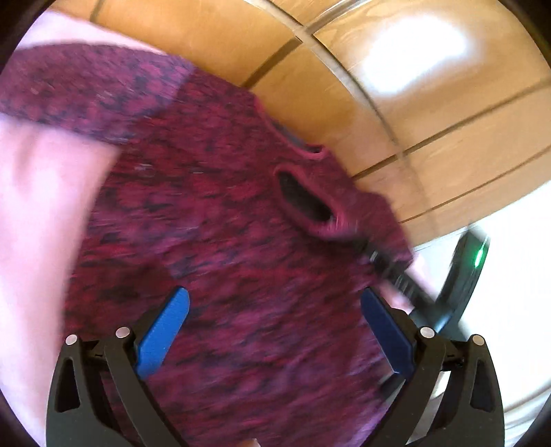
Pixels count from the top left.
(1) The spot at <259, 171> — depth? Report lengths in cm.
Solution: roughly 22.4 cm
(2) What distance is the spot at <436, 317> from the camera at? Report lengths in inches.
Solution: roughly 5.9 in
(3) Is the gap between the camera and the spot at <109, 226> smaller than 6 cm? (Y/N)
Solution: N
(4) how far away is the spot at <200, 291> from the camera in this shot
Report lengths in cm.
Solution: roughly 13.7 cm
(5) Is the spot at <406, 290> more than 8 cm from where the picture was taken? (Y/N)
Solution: Y
